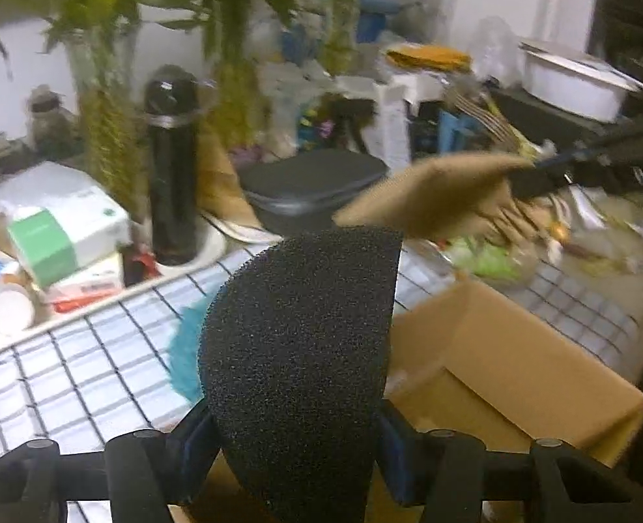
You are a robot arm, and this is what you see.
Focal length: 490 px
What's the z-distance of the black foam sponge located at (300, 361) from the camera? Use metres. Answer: 0.133 m
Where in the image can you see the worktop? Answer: (53, 381)
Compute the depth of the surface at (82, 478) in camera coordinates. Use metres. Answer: 0.081 m
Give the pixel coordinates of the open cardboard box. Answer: (509, 367)
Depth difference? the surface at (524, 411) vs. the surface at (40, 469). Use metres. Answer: 0.254 m
